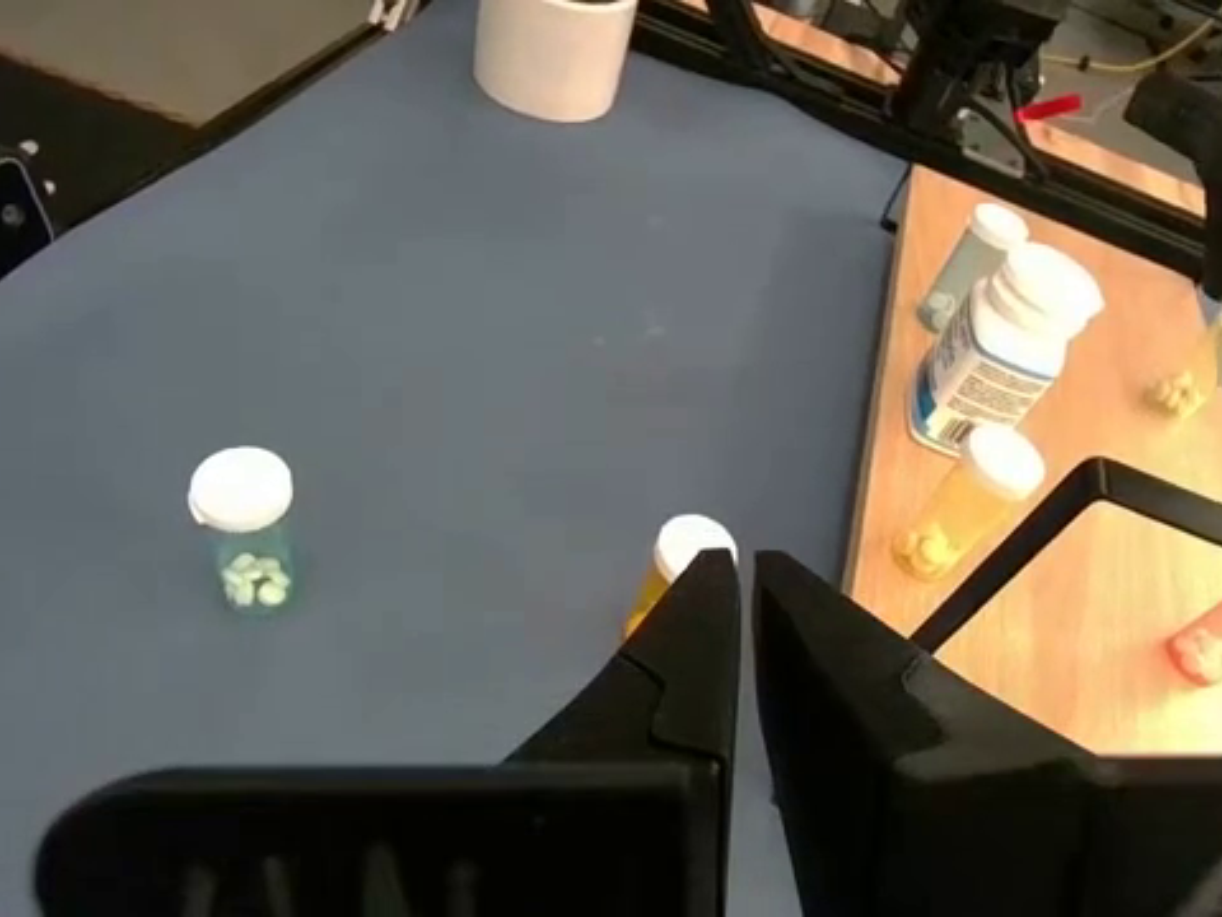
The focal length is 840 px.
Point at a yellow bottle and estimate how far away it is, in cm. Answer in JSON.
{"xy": [996, 475], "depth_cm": 26.4}
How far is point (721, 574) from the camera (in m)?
0.097
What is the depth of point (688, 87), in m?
0.609
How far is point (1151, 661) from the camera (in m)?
0.312
